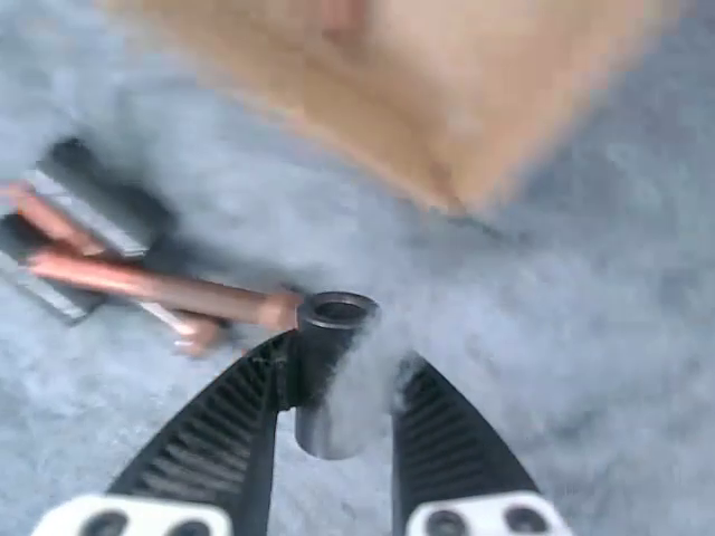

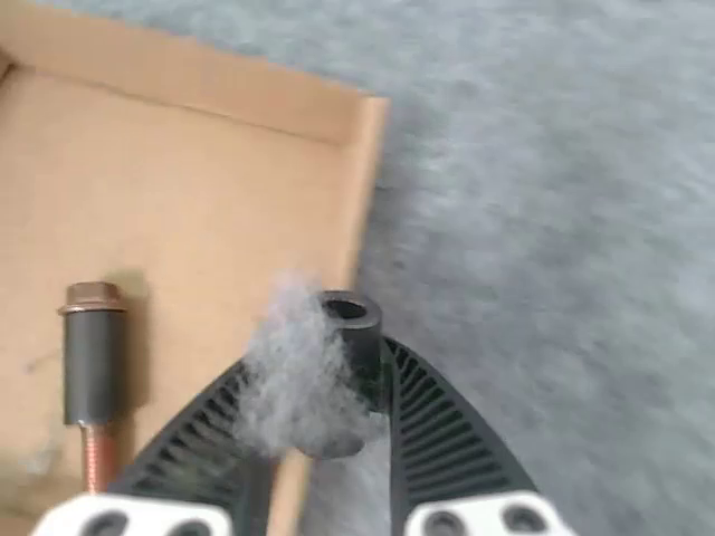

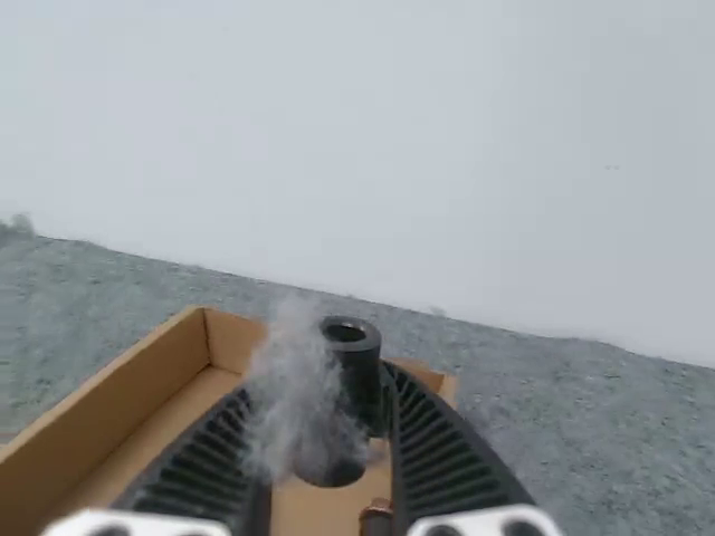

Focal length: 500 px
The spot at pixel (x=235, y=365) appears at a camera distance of 0.291 m.
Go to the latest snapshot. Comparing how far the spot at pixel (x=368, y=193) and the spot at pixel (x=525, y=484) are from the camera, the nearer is the spot at pixel (x=525, y=484).
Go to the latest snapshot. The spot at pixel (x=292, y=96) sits 0.334 m from the camera.
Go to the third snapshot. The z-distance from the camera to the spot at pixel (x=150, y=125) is 0.362 m.
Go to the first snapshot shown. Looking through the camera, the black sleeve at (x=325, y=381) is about 0.115 m away.
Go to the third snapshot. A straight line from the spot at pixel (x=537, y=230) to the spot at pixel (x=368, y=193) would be 0.119 m long.
